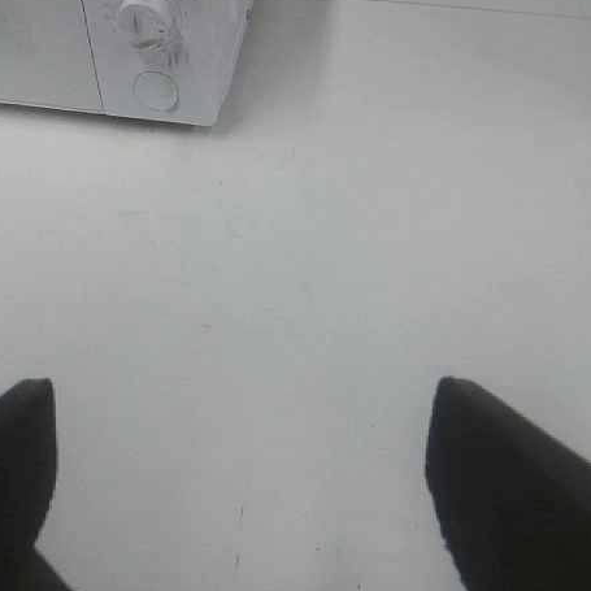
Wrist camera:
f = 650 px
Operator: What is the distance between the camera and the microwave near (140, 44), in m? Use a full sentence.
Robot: The camera sees the microwave near (140, 44) at a depth of 0.452 m.
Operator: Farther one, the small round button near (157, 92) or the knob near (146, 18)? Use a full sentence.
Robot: Between the small round button near (157, 92) and the knob near (146, 18), the one lying at greater depth is the small round button.
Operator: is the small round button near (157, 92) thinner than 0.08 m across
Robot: Yes.
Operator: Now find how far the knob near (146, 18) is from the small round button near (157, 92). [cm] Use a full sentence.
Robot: Measured in 3D, the distance from the small round button near (157, 92) to the knob near (146, 18) is 7.4 cm.
